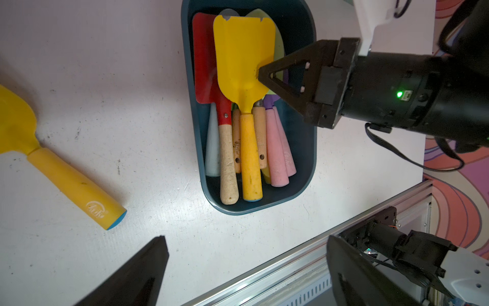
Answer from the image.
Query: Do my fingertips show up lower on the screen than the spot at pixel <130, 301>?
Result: nope
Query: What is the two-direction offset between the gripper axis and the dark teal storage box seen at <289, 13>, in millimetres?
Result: 58 millimetres to the right, then 137 millimetres up
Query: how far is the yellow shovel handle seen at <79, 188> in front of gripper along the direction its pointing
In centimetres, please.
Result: 7.9 centimetres
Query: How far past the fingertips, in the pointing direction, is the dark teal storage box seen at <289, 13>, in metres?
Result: 0.214 metres
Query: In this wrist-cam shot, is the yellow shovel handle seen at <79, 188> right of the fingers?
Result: nope
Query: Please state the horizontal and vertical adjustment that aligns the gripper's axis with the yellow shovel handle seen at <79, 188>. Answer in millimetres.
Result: 172 millimetres to the left, then 25 millimetres down
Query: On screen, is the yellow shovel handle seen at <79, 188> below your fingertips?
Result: nope
